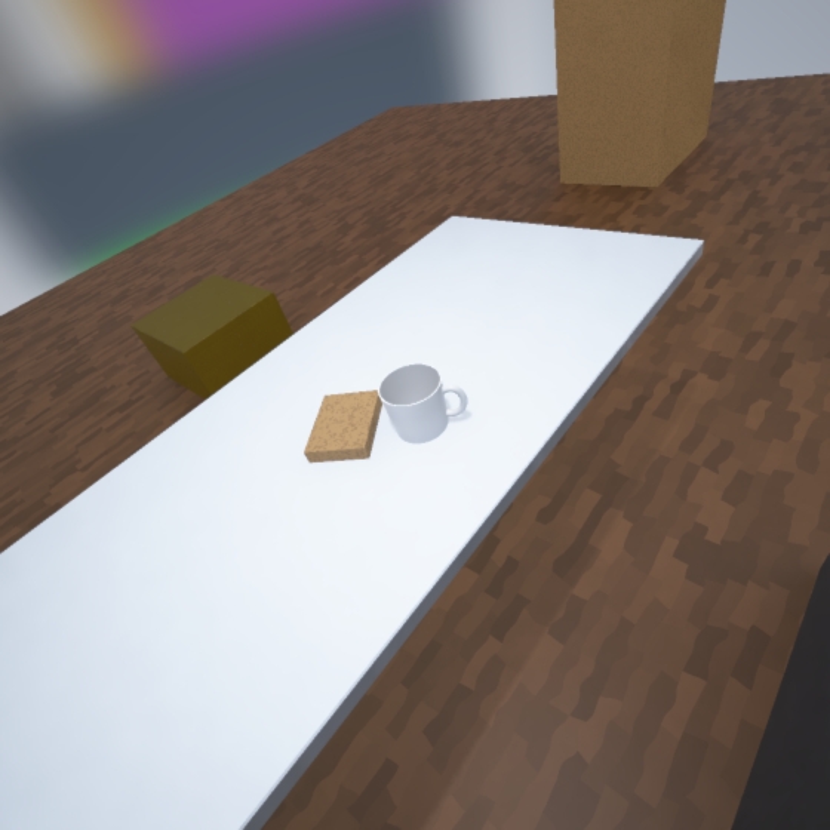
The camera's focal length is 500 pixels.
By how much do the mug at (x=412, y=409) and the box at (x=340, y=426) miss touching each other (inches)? 1 inch
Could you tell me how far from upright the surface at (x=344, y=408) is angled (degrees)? 90 deg
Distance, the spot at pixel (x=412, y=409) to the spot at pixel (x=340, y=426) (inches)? 5 inches
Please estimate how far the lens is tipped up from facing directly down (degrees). 48 deg
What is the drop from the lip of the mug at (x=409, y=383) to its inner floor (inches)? 3 inches
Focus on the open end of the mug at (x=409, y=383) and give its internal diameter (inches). 3 inches
